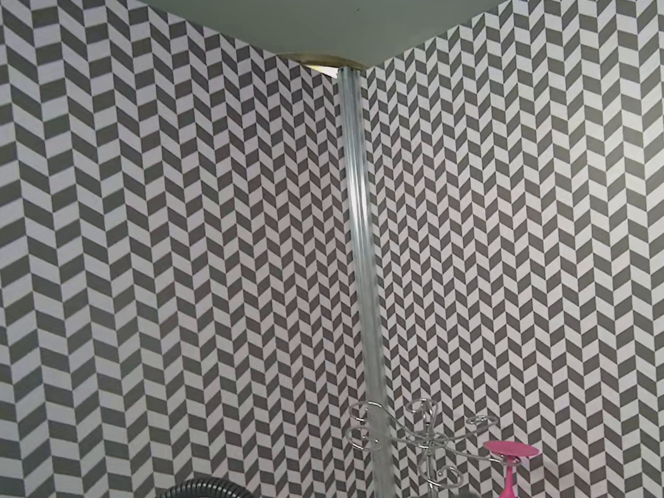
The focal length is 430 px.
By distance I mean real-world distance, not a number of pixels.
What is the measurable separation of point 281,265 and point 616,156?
1.735ft

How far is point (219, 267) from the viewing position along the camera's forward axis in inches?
26.39

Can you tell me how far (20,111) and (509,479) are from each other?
698 millimetres

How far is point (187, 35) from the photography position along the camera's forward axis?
0.667m

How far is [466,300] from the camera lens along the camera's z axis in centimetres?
69.2

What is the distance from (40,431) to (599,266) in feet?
2.317

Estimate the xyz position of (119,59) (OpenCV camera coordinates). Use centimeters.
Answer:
(-25.4, -21.9, 61.2)

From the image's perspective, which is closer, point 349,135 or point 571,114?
point 571,114

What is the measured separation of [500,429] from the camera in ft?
2.119

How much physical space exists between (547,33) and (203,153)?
20.67 inches

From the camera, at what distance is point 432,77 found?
29.05 inches

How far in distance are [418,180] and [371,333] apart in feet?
0.969

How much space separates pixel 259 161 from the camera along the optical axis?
0.726 m

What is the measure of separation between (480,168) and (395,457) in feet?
1.805

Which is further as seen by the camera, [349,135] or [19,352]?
[349,135]

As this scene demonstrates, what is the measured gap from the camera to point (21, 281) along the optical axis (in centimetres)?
53.2

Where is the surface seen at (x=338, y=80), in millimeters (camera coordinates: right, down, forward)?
(25, -301, 851)

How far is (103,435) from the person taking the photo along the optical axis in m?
0.561

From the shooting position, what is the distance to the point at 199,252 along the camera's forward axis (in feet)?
2.138

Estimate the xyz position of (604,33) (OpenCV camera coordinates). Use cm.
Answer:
(36.9, -27.1, 52.8)

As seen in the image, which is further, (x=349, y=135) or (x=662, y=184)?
(x=349, y=135)
